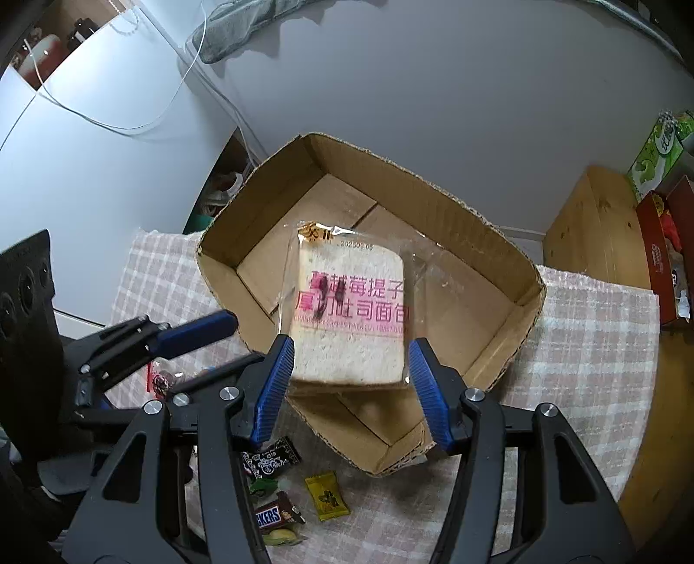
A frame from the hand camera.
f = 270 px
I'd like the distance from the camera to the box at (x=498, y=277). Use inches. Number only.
7.2
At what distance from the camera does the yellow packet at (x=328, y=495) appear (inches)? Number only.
6.7
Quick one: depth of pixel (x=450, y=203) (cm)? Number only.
17.4
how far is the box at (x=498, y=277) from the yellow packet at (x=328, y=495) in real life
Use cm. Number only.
22.9
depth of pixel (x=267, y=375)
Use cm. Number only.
8.6
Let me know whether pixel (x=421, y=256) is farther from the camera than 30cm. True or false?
false
